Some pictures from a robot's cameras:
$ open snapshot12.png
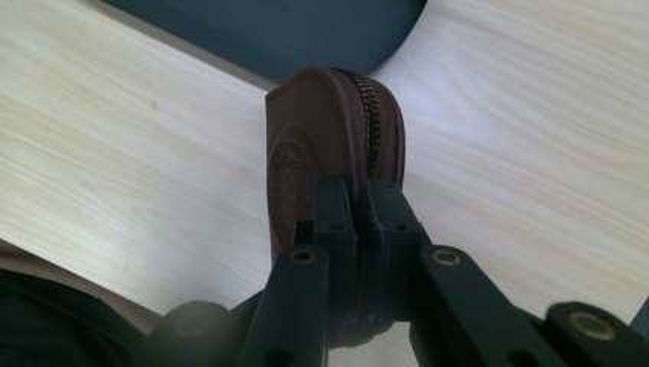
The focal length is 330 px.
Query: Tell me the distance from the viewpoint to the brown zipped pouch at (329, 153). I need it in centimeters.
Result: 12.9
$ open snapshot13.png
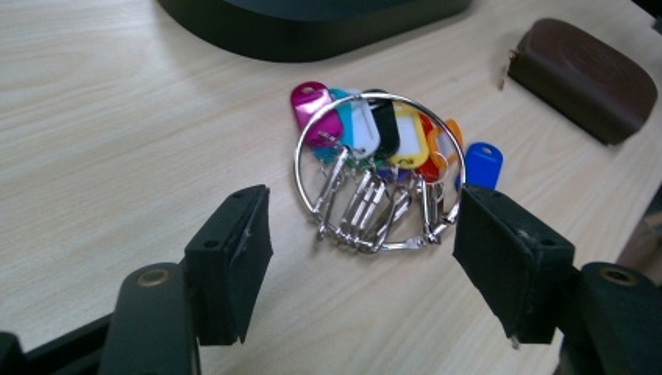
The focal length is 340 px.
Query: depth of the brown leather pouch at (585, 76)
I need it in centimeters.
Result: 24.0
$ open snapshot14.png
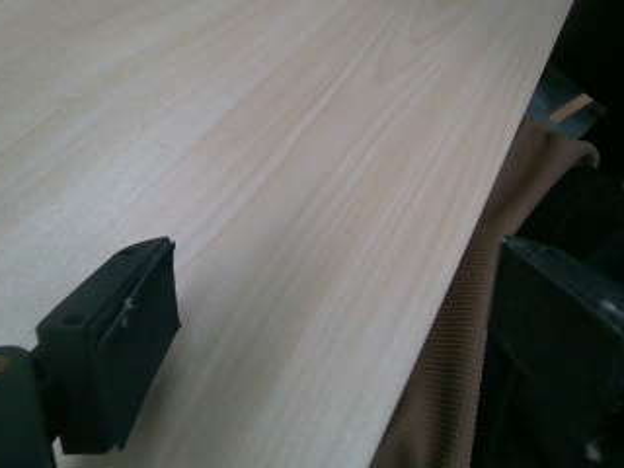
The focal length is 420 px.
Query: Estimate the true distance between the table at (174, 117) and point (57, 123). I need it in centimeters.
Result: 3.7
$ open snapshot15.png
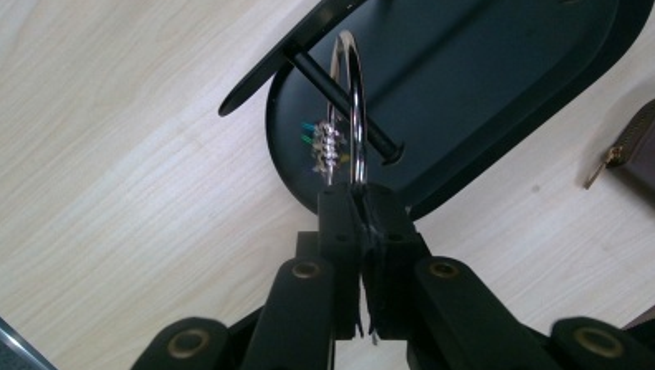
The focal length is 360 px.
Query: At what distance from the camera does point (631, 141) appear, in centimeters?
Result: 27.2
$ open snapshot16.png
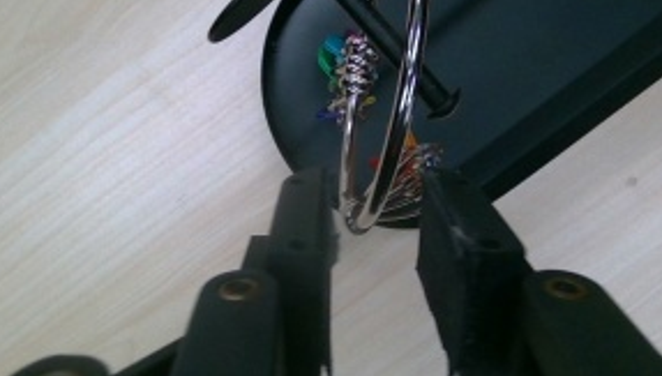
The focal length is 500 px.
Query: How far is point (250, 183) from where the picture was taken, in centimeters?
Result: 28.4
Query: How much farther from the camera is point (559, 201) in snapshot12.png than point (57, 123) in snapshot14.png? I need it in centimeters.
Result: 11.1
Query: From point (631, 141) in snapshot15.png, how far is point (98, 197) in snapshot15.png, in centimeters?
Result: 40.9
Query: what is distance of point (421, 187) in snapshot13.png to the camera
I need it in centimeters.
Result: 17.1
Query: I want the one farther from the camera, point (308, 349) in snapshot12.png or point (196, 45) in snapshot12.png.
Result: point (196, 45) in snapshot12.png
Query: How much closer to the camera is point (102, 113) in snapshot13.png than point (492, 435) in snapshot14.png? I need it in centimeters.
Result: 5.4
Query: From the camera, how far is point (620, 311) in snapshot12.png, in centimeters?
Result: 24.9
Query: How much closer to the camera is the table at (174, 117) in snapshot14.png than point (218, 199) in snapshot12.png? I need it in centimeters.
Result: 10.3
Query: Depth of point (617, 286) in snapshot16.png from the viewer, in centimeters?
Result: 30.0
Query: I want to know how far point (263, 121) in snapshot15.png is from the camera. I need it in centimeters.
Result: 27.3
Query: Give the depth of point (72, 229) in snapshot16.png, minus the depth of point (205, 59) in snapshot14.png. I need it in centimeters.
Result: 12.4
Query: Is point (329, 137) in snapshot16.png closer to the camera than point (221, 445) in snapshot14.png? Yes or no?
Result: No.
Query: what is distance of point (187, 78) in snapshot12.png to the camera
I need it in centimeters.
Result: 23.9
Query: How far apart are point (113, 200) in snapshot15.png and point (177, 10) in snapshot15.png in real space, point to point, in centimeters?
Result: 15.3
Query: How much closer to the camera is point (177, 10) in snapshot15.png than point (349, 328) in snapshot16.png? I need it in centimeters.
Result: 4.3
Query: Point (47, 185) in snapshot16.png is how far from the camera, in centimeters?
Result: 28.1
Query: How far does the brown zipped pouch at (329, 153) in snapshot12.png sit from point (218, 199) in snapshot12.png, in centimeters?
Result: 14.7
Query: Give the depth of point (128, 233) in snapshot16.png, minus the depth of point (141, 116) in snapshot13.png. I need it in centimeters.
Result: 13.0
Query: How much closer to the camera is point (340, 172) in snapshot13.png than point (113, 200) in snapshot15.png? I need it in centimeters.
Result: 11.1
